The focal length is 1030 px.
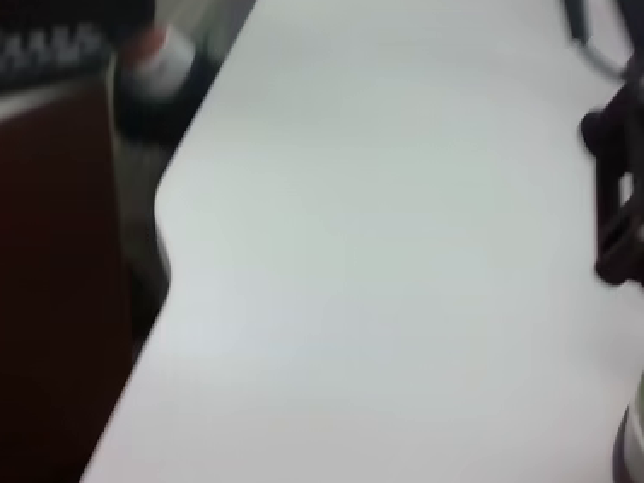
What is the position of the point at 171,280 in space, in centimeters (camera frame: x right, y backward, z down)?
(-5.8, -40.0, 1.5)

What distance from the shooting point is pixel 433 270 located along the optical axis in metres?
0.405

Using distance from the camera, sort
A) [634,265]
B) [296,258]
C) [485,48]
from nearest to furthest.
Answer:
[634,265]
[296,258]
[485,48]

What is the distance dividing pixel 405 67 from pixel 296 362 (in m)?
0.191

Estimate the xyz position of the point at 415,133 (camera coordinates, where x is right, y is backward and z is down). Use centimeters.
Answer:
(4.2, -46.7, -4.9)

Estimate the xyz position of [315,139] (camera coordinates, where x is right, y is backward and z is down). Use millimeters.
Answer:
(-3, -463, -46)

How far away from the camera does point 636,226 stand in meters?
0.259

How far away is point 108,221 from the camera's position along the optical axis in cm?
90.2

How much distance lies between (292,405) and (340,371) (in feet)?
0.073

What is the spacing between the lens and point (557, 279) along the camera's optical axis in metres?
0.404

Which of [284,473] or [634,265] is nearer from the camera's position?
[634,265]

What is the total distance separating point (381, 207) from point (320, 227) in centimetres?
2.8

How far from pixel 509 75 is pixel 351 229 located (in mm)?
133

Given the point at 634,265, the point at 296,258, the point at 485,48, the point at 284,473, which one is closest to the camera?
the point at 634,265

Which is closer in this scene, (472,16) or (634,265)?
(634,265)

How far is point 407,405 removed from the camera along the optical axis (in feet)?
1.180

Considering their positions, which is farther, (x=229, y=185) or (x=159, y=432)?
(x=229, y=185)

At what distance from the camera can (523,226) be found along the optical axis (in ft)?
1.392

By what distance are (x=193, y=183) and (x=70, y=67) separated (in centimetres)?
37.4

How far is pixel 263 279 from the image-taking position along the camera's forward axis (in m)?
0.401

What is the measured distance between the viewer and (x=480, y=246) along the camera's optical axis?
1.365 ft

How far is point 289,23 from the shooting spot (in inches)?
20.89

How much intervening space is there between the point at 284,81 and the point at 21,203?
39.4 cm
